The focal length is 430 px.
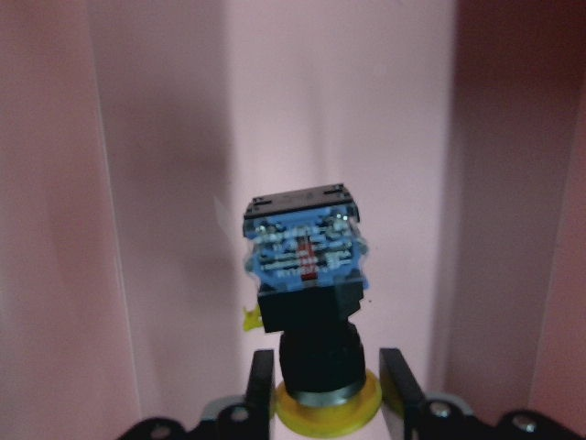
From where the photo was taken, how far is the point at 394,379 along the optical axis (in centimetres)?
13.4

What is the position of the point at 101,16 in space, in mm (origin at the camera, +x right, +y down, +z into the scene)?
(-78, -83, 172)

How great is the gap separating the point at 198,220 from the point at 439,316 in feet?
0.431

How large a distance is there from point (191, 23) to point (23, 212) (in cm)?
9.8

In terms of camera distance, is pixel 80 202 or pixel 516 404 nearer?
pixel 80 202

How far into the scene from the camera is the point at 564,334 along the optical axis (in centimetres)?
21.2

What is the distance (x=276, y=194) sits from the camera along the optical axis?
0.145 metres

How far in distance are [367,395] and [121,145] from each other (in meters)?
0.143

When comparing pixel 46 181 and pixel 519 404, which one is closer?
pixel 46 181

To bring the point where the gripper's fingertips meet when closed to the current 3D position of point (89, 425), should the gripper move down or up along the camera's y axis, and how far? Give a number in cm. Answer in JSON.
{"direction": "down", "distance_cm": 2.8}

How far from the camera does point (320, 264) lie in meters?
0.126

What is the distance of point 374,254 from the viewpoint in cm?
20.8

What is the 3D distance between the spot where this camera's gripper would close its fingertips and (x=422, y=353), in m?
0.086

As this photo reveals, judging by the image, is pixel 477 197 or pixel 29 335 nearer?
pixel 29 335

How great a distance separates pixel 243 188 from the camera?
0.196 m

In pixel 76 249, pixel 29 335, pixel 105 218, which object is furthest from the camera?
pixel 105 218

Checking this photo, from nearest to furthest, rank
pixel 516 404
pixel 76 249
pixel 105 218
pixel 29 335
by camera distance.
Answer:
1. pixel 29 335
2. pixel 76 249
3. pixel 105 218
4. pixel 516 404

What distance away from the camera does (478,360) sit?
0.746ft

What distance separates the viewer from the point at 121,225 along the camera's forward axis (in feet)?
0.645

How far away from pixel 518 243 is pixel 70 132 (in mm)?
207

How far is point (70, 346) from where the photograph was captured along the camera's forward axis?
0.541 ft

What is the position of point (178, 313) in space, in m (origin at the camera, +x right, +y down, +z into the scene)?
(-0.057, 0.046, 0.210)

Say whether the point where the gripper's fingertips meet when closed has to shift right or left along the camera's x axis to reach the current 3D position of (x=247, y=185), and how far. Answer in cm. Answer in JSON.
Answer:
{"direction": "left", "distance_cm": 3.4}

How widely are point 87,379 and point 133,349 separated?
3.8 cm

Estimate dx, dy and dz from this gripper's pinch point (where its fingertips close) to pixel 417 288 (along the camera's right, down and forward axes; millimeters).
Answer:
(50, -24, 54)

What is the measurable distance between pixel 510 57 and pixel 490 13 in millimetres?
21

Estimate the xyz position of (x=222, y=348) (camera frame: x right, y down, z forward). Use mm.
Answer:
(-36, 65, 217)
